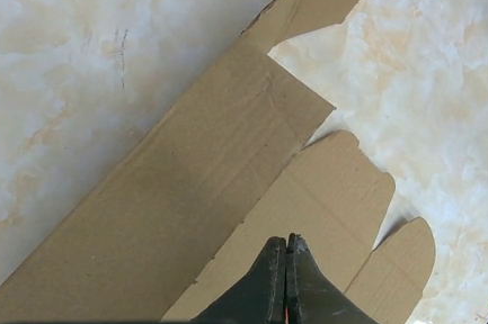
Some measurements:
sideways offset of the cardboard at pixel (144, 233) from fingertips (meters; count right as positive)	-0.05
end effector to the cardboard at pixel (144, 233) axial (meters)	0.01
